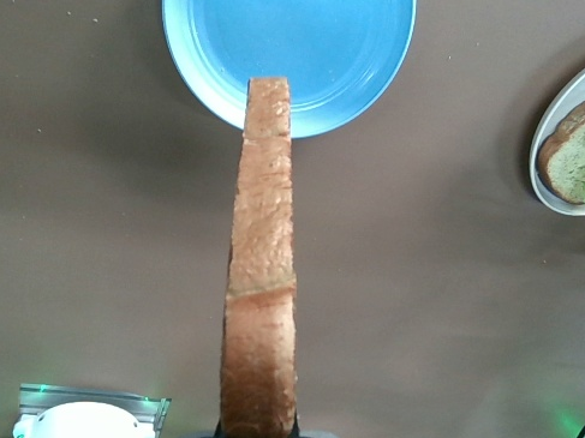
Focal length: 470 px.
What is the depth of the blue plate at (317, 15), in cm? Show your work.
True size: about 19.5 cm
Edge pixels: (167, 40), (410, 40)
Apparent size = 410 - 167 = 243 px
Depth = focal length * true size / apparent size = 470 * 19.5 / 243 = 37.7 cm
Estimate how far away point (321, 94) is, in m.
0.415
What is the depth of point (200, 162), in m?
0.448
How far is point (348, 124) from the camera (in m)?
0.448
